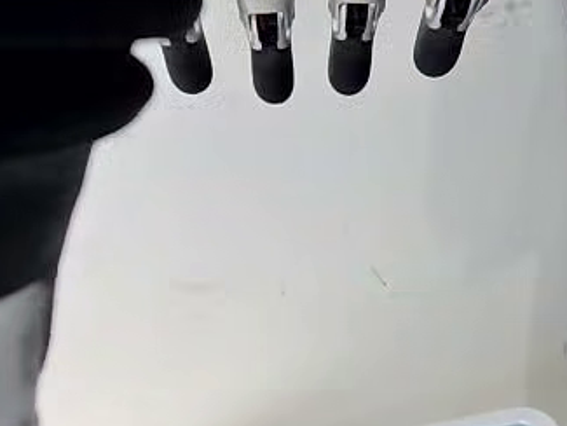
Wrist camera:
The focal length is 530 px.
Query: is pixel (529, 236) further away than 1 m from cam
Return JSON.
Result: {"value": false}
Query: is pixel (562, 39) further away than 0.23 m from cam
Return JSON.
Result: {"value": true}
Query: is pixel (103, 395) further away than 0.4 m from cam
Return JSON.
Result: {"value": true}
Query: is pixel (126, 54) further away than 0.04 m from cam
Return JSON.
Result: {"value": true}
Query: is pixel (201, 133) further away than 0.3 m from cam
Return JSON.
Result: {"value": true}
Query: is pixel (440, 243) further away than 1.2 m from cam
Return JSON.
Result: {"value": false}
